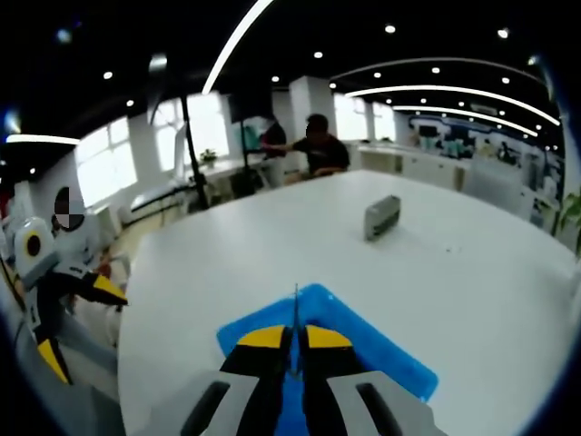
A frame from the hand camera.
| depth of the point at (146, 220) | 3.1 m |
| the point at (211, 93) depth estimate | 3.0 m |
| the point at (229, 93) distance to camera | 3.2 m |
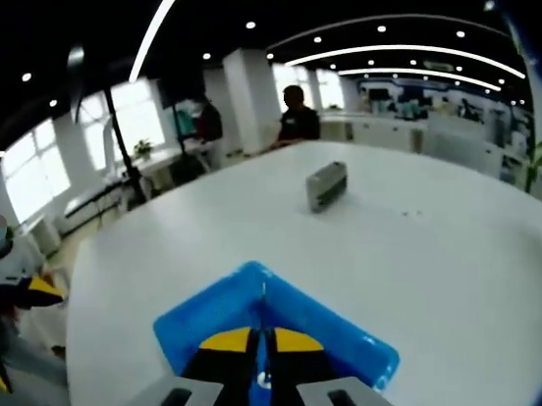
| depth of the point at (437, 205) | 0.3 m |
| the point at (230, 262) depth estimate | 0.3 m |
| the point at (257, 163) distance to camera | 0.8 m |
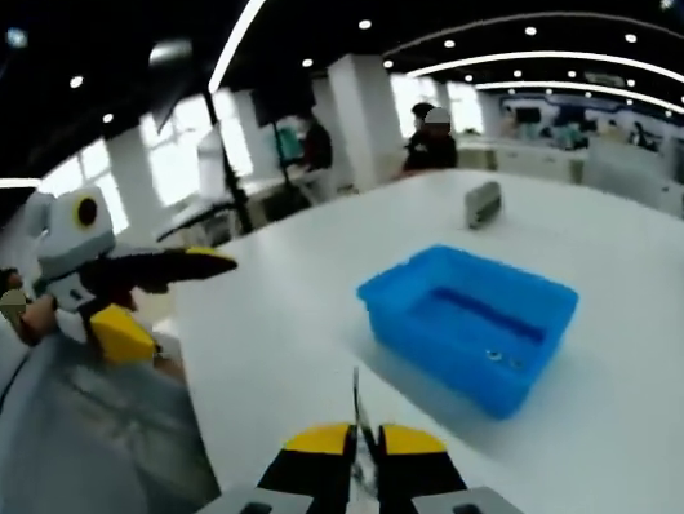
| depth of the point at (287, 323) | 0.3 m |
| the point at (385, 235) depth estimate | 0.5 m |
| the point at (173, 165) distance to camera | 3.3 m |
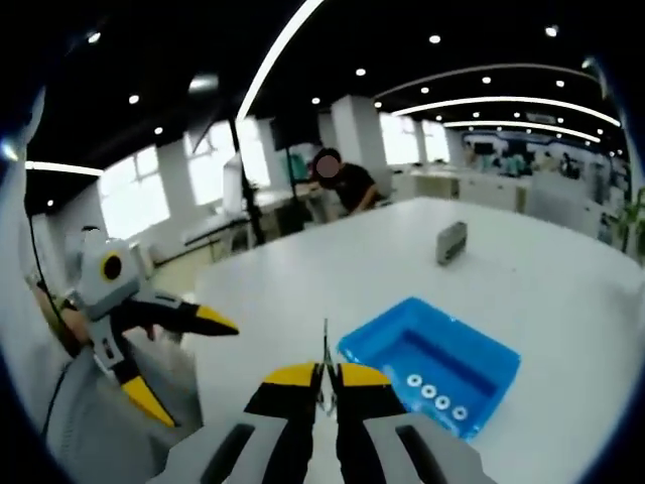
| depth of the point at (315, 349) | 0.3 m |
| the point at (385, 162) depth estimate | 3.8 m |
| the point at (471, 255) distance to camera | 0.4 m |
